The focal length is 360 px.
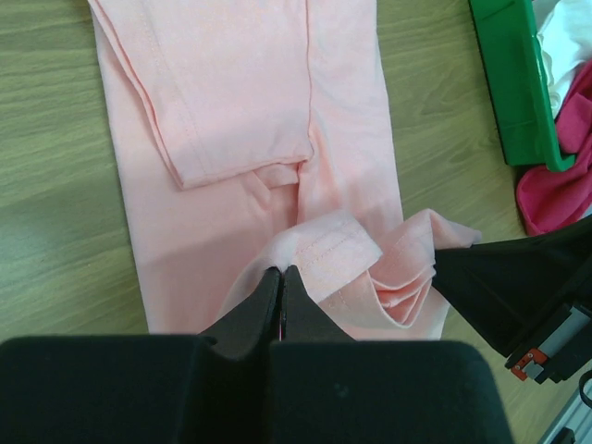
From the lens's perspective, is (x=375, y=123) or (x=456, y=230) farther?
(x=375, y=123)

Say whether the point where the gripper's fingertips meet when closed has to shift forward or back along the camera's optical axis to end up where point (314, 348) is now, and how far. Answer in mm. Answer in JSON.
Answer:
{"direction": "back", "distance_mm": 116}

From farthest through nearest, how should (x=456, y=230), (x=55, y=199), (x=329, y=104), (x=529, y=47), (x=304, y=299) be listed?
(x=529, y=47) → (x=329, y=104) → (x=456, y=230) → (x=55, y=199) → (x=304, y=299)

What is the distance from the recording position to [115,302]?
218mm

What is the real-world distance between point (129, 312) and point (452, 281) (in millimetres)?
203

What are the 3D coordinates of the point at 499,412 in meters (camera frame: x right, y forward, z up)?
(0.017, 0.030, -0.015)

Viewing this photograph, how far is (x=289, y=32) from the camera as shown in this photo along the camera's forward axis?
27.6 cm

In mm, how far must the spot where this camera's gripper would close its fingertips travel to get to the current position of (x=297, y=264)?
9

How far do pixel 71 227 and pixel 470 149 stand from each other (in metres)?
0.39

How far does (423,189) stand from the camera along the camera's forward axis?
0.36m

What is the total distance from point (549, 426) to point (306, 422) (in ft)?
2.12

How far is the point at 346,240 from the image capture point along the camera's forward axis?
171mm

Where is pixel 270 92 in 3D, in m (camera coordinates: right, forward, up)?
(-0.021, 0.269, 0.100)

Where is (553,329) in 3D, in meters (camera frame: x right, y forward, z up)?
(0.126, 0.177, -0.051)

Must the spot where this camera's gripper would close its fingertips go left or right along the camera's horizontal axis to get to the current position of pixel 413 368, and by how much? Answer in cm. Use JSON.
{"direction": "right", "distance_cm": 1.6}

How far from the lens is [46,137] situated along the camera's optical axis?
0.20 m

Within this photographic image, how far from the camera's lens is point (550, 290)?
18.9 cm

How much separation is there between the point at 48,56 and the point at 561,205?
1.705 ft

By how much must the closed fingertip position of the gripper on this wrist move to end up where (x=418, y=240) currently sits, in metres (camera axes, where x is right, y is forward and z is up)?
(0.080, 0.073, 0.010)

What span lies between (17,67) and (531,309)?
309 mm

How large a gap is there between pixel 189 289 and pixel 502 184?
1.277 feet

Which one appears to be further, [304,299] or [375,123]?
[375,123]

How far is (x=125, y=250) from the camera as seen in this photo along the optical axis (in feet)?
0.72

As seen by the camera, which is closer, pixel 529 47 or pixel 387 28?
pixel 387 28

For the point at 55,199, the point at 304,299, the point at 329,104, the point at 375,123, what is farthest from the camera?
the point at 375,123

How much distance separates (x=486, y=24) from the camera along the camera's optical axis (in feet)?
1.30

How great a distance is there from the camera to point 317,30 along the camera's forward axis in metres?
0.29
